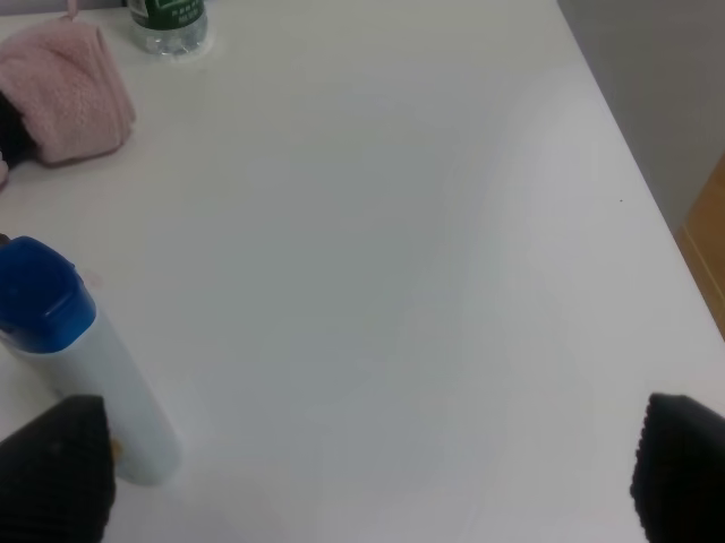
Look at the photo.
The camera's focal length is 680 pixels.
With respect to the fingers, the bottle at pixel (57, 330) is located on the left.
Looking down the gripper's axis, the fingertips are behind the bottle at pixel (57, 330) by 11 cm.
